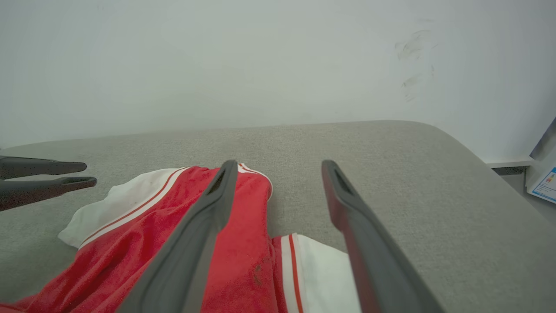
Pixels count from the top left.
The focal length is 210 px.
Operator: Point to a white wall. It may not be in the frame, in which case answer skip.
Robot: (261, 65)
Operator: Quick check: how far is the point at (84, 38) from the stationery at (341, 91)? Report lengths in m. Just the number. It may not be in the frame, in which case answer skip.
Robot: skip
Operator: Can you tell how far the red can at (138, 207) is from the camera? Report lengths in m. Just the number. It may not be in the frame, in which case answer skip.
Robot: skip
